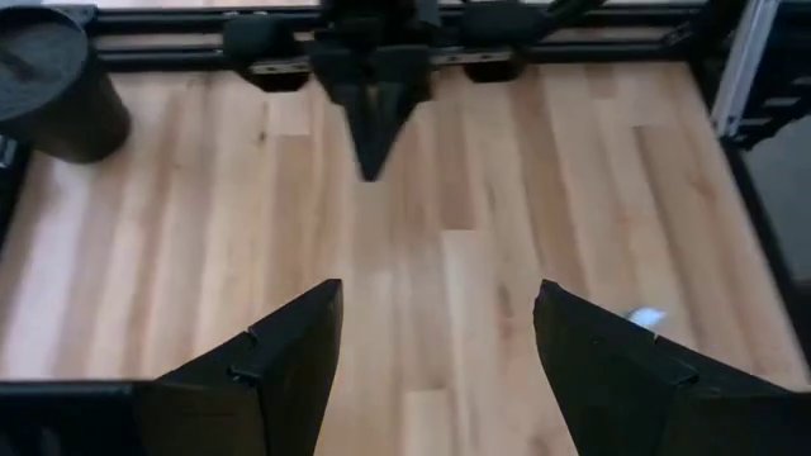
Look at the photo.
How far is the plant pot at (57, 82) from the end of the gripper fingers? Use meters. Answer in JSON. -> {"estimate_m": 0.406}
